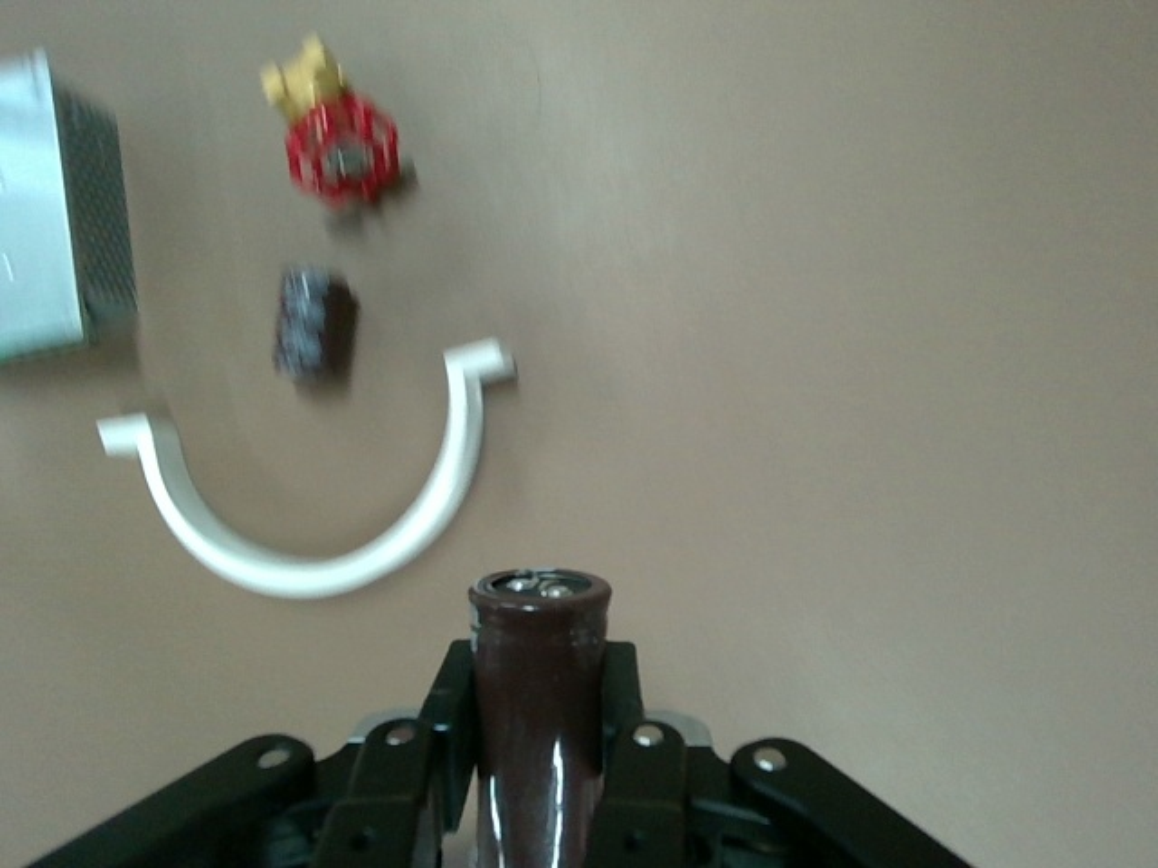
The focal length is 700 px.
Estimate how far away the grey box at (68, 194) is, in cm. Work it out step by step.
Actual size ≈ 12.5 cm
Opposite edges: (68, 89), (68, 348)
Apparent size = 348 - 89 = 259 px
Distance = focal length · actual size / apparent size = 700 · 12.5 / 259 = 33.8 cm
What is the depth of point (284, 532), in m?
0.342
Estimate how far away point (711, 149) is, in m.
0.324
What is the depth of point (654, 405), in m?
0.324
